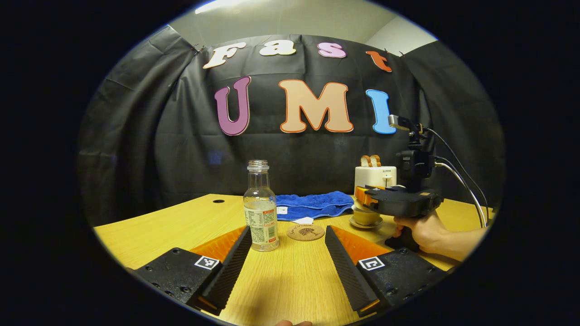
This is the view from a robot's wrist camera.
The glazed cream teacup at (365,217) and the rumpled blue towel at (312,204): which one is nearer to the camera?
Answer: the glazed cream teacup
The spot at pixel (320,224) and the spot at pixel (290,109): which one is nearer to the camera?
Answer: the spot at pixel (320,224)
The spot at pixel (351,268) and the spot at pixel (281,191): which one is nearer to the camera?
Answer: the spot at pixel (351,268)
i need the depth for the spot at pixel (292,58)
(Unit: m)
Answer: 0.641 m
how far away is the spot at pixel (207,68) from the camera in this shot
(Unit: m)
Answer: 0.663 m
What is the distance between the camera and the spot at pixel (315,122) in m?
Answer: 0.653 m
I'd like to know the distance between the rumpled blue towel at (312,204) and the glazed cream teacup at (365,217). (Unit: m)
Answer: 0.208 m
